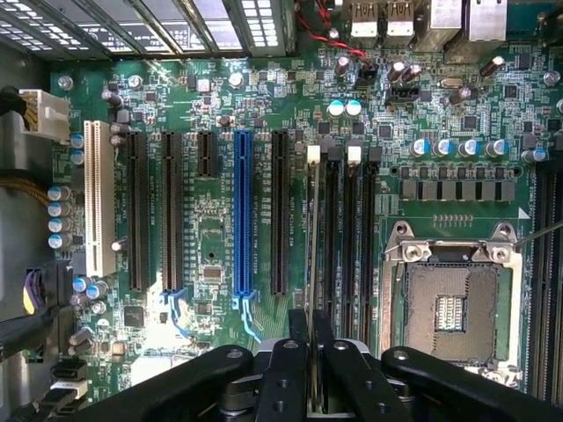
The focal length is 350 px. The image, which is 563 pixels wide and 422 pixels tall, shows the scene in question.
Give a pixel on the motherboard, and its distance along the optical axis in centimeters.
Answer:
[211, 237], 20.0 centimeters

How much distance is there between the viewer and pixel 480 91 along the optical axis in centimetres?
18.6

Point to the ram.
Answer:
(313, 246)

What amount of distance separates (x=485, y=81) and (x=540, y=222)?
0.083m

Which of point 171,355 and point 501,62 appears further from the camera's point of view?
point 171,355

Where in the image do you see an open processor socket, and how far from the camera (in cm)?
(450, 308), 19.2 cm

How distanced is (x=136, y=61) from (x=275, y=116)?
0.283 ft

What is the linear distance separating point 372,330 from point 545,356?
0.316ft

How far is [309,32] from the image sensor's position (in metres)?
0.183

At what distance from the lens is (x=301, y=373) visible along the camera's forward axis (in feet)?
0.295

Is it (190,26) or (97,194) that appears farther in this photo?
(97,194)

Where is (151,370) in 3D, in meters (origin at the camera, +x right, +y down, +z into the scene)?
(-0.075, 0.091, 0.200)

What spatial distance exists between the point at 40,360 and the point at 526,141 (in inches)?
11.29

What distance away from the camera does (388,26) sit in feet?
0.566

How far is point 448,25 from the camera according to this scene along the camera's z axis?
0.160 metres

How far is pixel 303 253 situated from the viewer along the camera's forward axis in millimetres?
197

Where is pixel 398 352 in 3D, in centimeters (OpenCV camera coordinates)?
(3.5, 4.1, 10.3)

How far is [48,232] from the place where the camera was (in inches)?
8.03

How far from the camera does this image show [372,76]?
0.570 feet
